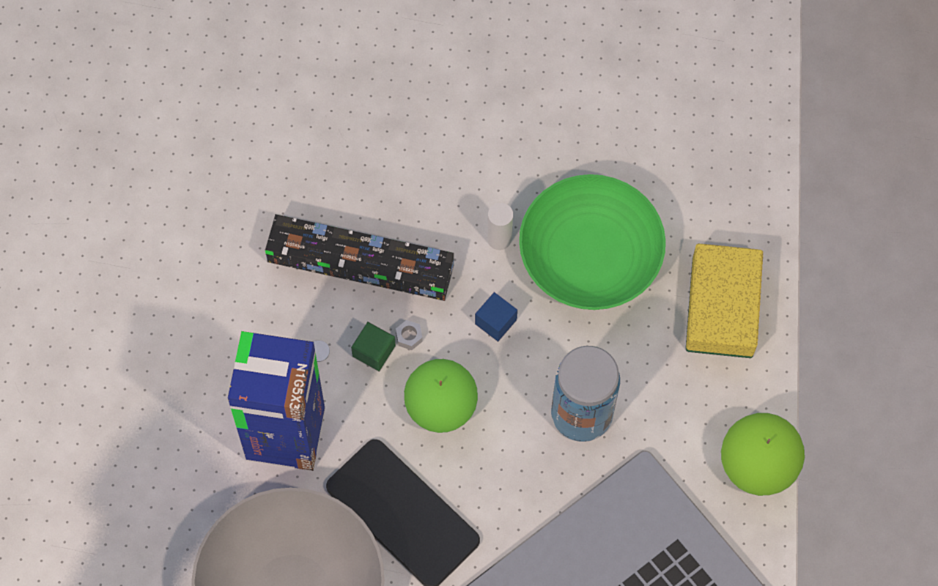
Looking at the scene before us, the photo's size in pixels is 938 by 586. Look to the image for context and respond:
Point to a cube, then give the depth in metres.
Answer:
[496, 316], 2.303 metres

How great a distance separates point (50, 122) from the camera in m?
2.42

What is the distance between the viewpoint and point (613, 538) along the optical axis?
223.8 centimetres

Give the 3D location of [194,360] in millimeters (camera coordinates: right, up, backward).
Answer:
(-287, -70, -2317)

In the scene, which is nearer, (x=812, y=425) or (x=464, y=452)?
(x=464, y=452)

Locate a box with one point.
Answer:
[277, 400]

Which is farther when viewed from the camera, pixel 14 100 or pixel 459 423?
pixel 14 100

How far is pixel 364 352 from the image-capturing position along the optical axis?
7.500 feet

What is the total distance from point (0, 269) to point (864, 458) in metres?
1.22

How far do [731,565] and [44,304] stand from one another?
0.77 m

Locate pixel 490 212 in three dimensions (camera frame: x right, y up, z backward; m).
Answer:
(0.023, 0.084, -2.308)

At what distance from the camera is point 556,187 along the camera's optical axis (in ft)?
7.72

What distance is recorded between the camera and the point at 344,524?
2217 millimetres

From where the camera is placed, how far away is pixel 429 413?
223.6 cm

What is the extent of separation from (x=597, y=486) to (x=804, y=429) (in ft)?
2.59

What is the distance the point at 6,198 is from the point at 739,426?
0.82 m

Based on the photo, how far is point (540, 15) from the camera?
97.11 inches

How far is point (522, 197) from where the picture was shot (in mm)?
2386

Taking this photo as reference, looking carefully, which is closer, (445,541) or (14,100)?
(445,541)
